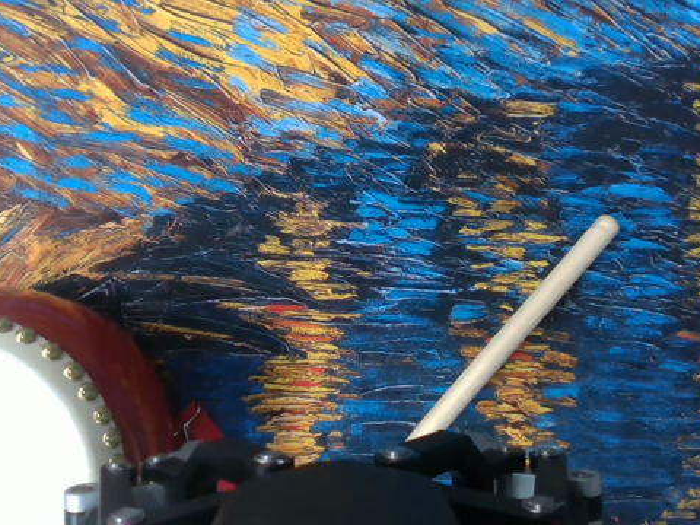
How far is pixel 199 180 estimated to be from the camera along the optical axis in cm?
41.8

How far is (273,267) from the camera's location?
1.376 feet

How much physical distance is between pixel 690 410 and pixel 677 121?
0.185 meters

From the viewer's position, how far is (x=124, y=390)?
0.344 meters

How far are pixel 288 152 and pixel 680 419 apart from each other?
30.4cm

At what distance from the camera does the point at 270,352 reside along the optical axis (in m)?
0.420

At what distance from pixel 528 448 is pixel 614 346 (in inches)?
3.37

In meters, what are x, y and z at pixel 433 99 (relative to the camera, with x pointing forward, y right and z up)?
(0.422, 0.054, 0.104)

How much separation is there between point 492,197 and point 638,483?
0.205 metres

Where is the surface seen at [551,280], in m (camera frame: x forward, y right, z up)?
(0.415, 0.127, -0.011)

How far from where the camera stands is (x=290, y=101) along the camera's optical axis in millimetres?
419

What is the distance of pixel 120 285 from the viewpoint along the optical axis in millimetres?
417

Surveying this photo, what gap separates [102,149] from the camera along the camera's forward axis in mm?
416

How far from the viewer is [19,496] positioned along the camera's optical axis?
12.01 inches

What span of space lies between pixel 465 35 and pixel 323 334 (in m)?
0.212

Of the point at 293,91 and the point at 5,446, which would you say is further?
the point at 293,91

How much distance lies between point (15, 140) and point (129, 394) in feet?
0.609

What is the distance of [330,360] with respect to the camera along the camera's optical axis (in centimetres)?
42.1

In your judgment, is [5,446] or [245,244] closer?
[5,446]

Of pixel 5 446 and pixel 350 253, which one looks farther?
pixel 350 253

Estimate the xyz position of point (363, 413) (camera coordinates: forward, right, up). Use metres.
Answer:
(0.421, 0.009, -0.096)
